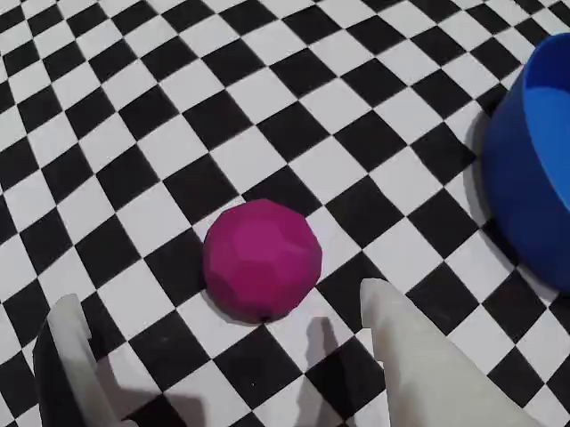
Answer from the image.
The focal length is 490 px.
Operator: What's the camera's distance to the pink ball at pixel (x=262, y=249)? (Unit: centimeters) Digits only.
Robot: 12.6
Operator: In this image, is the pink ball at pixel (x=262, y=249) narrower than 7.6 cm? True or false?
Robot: true
